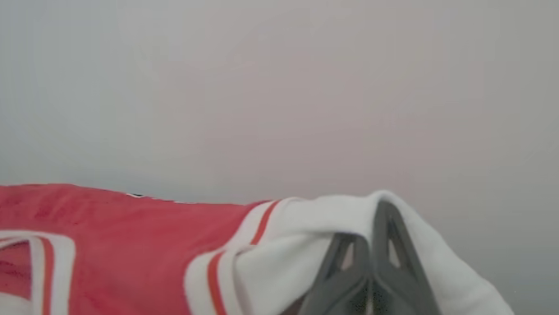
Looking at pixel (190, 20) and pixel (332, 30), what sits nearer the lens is pixel (332, 30).
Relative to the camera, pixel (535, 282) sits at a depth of 40.0 centimeters.
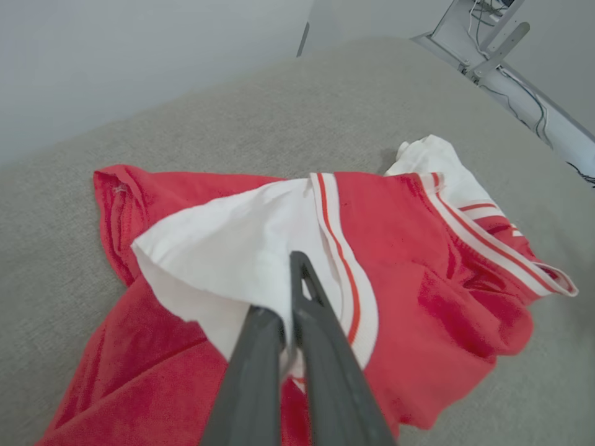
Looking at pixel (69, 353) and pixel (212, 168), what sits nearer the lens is pixel (69, 353).
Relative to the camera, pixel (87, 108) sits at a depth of 31.4 centimeters.
